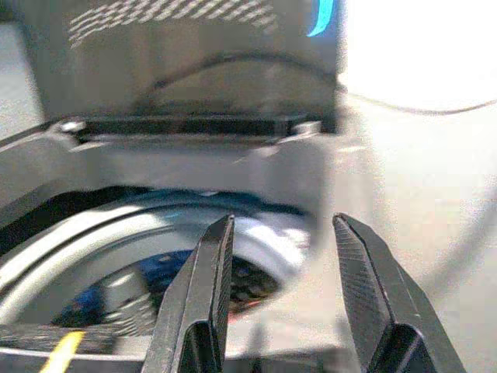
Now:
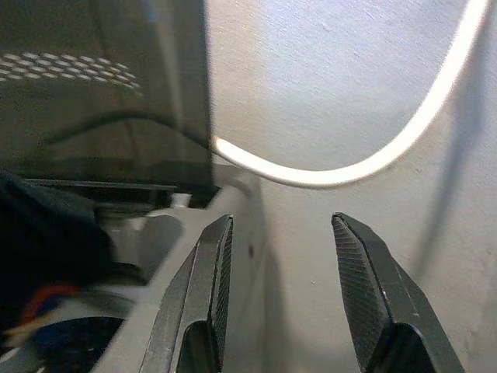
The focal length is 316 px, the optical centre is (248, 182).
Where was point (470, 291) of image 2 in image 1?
out of view
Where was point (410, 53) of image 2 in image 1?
out of view
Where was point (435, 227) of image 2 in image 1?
out of view
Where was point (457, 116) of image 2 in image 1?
out of view
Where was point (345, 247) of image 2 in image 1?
on the gripper
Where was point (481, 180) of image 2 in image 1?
out of view
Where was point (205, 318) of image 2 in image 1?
on the gripper
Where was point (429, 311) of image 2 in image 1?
on the gripper
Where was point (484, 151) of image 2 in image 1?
out of view
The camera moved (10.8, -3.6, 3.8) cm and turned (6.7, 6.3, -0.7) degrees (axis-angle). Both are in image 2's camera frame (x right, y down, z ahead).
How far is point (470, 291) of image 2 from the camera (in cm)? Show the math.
Match in image 1: out of view, so can't triangulate
Estimated depth ≈ 48.1 cm
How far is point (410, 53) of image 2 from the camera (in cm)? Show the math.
Match in image 1: out of view, so can't triangulate
Estimated depth ≈ 37.5 cm
